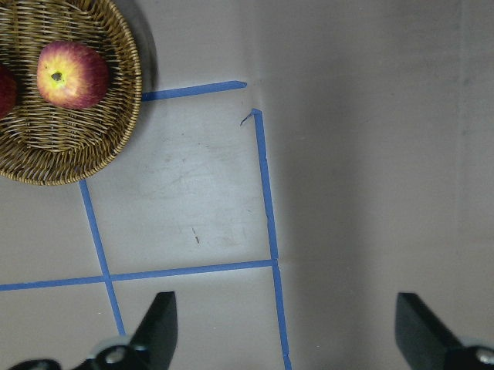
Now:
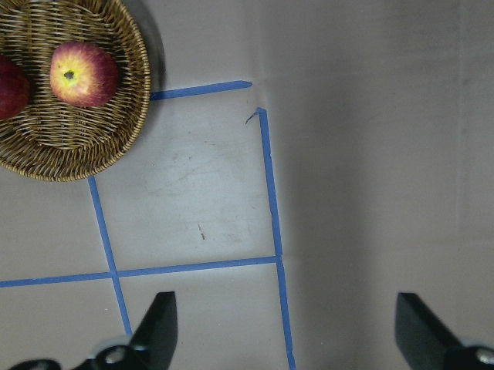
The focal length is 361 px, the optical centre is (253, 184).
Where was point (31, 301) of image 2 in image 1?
[23, 305]
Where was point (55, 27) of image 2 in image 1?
[42, 25]
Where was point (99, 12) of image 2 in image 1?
[88, 10]
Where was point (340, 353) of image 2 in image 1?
[336, 356]
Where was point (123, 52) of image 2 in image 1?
[113, 52]
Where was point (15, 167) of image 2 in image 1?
[4, 171]
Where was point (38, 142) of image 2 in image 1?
[28, 145]
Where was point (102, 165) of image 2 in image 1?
[92, 168]
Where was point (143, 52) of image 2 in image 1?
[133, 52]
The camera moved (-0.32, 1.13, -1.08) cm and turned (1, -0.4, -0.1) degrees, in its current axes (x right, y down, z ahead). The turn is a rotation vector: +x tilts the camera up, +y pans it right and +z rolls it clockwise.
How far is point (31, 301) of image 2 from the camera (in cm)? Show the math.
Match in image 1: (23, 305)
Lens distortion: small
With the camera's turn undone = (23, 305) rotated by (-1, 0.4, 0.1) degrees = (25, 311)
Disparity in y = 311 - 301 = 10 px
Pixels from centre = 311 - 184 = 127 px
Depth = (focal length * move down - pixels from centre * move ahead) / disparity = (361 * 1.13 - 127 * (-1.08)) / 10 = (407.93 - (-137.16)) / 10 = 545.09 / 10 = 54.5 cm
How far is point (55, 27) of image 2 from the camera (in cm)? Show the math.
Match in image 1: (42, 25)
Lens distortion: small
With the camera's turn undone = (42, 25) rotated by (-1, 0.4, 0.1) degrees = (47, 33)
Disparity in x = 47 - 55 = -8 px, too small to triangulate
Depth ≈ 42.5 cm
